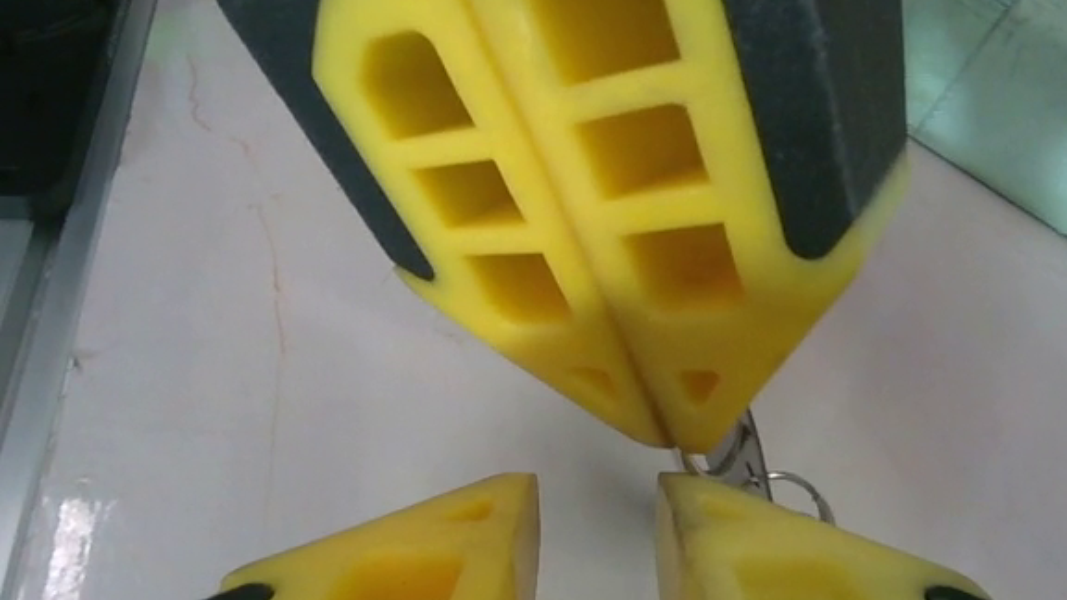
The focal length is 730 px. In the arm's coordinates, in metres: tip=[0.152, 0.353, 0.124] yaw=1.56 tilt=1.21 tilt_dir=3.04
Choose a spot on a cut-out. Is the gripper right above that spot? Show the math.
Cut-out: at (602, 19)
Going straight down, the gripper lands at: (599, 510)
Gap right in the image ≈ -0.016 m
Gap up in the image ≈ 0.011 m
Image right, in the arm's axes = (cos(yaw), sin(yaw)) = (cos(1.56), sin(1.56)) = (0.011, 1.000)
Image up, in the arm's axes = (-sin(yaw), cos(yaw)) = (-1.000, 0.011)
Move = gap right * image right + gap up * image up = -0.016 * (0.011, 1.000) + 0.011 * (-1.000, 0.011) = (-0.011, -0.016) m
New position = tip + move = (0.152, 0.353) + (-0.011, -0.016) = (0.141, 0.337) m
Length of the move = sqrt((-0.011)^2 + (-0.016)^2) = 0.019 m
Lined up (within 0.02 m)? 0.019 < 0.02, so yes
